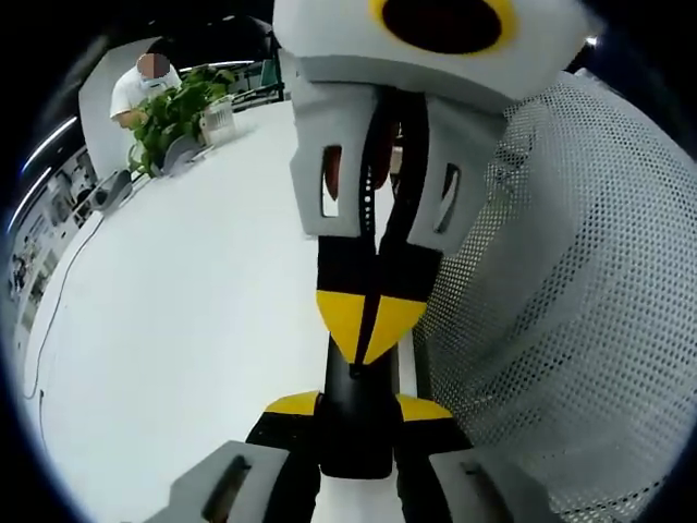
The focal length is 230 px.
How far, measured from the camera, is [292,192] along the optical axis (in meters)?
0.269

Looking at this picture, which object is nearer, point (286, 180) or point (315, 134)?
point (315, 134)

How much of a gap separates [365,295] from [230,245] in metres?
0.180

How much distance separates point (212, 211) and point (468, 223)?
0.994 ft

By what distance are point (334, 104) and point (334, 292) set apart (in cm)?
7.8

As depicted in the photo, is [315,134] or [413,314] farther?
[413,314]

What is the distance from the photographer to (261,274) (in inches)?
7.32

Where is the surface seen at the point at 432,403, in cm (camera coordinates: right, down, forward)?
(3.3, 5.6, 9.0)

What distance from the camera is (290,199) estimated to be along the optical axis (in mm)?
258

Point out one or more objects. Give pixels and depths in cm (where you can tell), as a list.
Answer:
- slim black remote (358, 420): 10.1 cm
- white mesh basket (566, 327)

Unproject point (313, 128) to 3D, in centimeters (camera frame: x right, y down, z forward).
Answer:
(-1.7, -5.7, 7.1)

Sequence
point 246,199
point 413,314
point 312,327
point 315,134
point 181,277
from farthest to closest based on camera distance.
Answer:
point 246,199 → point 181,277 → point 312,327 → point 413,314 → point 315,134

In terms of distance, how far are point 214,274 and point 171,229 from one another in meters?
0.153

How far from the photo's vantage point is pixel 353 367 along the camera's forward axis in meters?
0.129

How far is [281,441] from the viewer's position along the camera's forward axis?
0.063 m

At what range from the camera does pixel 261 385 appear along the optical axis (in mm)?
128

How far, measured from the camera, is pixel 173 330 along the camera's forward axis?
147 millimetres

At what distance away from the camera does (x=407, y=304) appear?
10.3 centimetres
